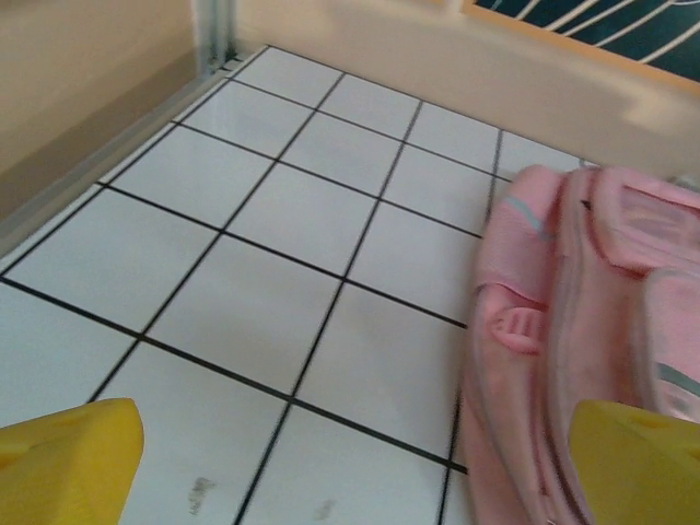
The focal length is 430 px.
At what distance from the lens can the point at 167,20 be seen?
447 mm

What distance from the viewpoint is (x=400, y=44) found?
0.481 meters

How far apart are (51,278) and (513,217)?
33.3 cm

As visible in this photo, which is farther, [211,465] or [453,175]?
[453,175]

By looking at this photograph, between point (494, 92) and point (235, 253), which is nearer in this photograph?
point (235, 253)

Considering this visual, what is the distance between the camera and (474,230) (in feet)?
1.265

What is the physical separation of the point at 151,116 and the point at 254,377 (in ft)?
0.952

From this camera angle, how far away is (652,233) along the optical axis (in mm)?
313

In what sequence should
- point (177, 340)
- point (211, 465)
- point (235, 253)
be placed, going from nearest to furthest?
point (211, 465), point (177, 340), point (235, 253)

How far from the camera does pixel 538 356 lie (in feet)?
0.810

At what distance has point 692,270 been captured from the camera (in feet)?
0.894

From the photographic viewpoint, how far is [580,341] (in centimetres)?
23.3

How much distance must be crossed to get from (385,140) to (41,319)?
0.335 meters

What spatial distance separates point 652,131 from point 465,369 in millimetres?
381

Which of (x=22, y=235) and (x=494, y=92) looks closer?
(x=22, y=235)

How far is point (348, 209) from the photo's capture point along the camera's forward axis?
14.58 inches

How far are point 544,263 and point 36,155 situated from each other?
15.86 inches

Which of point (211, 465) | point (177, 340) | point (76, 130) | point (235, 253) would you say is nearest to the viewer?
point (211, 465)

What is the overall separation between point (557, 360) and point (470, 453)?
0.069 metres

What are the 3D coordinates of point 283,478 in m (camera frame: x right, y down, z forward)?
(-0.034, 0.113, 0.228)

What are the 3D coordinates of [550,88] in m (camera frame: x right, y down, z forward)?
(0.220, -0.192, 0.465)

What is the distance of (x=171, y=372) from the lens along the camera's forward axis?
25.2cm

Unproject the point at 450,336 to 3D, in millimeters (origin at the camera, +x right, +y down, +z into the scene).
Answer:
(73, 51, 308)
